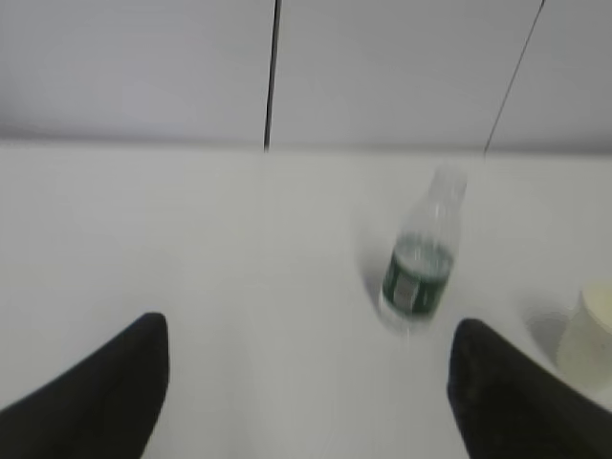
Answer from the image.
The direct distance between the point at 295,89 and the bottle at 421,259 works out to 375 mm.
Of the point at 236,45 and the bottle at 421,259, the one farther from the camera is the point at 236,45.
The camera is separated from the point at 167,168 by 669 mm.
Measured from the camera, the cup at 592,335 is 404 mm away.
